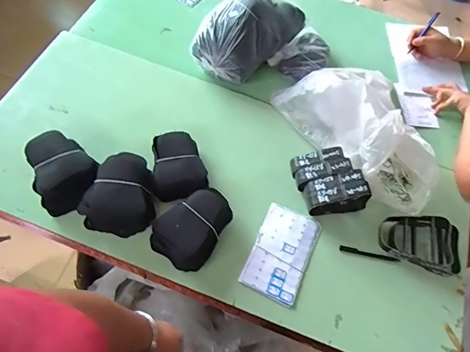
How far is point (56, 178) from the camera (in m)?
0.73
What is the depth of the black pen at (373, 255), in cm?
81.9
